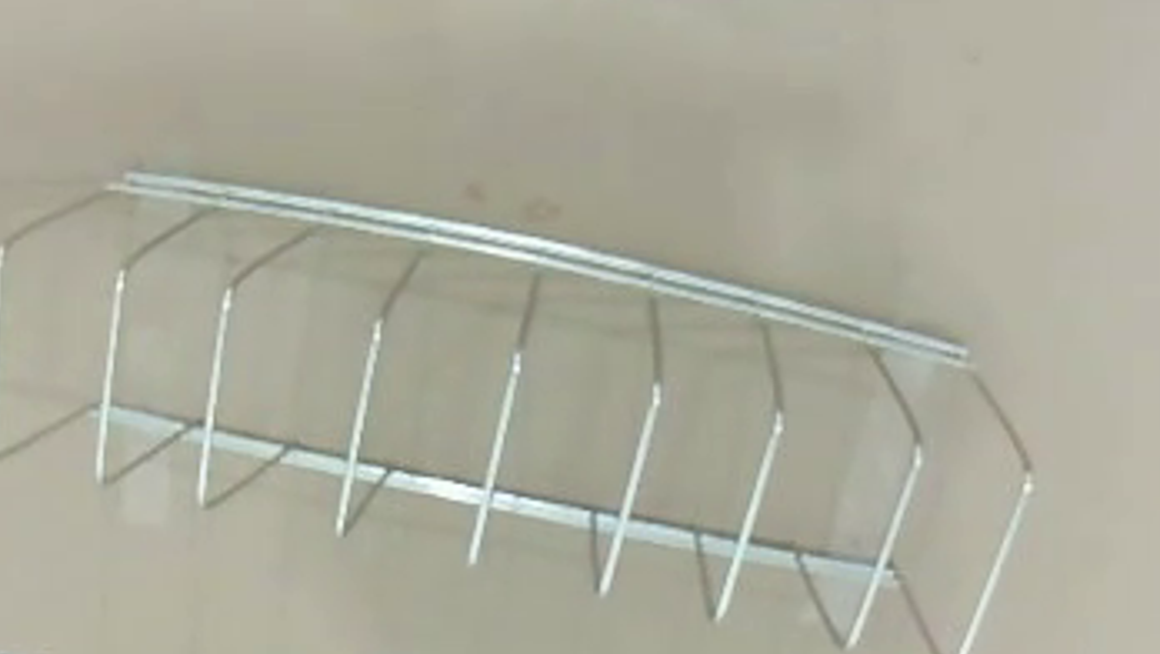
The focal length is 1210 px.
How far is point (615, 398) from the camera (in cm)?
41.7
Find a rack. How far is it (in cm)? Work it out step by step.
Pixel: (488, 372)
Endpoints: (470, 564), (542, 238)
Apparent size = √((542 - 470)² + (564 - 238)²) = 334 px
Real size ≈ 11.7 cm
Distance = focal length × real size / apparent size = 1210 × 11.7 / 334 = 42.4 cm
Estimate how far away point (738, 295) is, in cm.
39.7
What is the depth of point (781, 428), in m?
0.407
